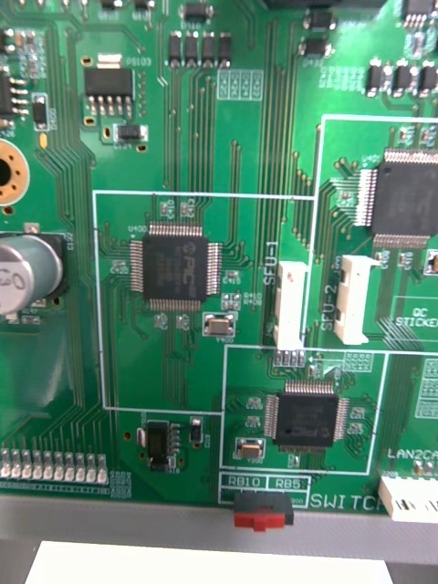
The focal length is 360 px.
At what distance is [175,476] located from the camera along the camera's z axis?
2.55 inches

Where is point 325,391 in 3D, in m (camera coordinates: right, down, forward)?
(0.018, 0.016, 0.059)

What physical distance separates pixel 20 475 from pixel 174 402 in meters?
0.033

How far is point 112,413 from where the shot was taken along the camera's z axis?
0.062 m

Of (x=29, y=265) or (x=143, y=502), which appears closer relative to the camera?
(x=29, y=265)

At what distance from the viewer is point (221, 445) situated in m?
0.063

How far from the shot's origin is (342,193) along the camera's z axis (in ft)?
0.170

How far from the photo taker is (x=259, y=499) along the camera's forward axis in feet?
0.207

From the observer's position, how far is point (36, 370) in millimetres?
61

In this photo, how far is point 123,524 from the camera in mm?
68

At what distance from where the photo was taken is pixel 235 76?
4.9 cm

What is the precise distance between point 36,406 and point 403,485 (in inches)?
2.60

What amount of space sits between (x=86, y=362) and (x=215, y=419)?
2.4cm

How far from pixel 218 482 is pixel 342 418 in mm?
25

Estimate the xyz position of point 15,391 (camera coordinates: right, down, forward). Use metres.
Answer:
(-0.035, 0.017, 0.062)

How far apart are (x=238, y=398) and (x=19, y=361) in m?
0.038

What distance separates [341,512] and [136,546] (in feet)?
0.131

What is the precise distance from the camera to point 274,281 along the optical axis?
55 mm

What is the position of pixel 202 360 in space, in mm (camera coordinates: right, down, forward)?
(-2, 11, 59)
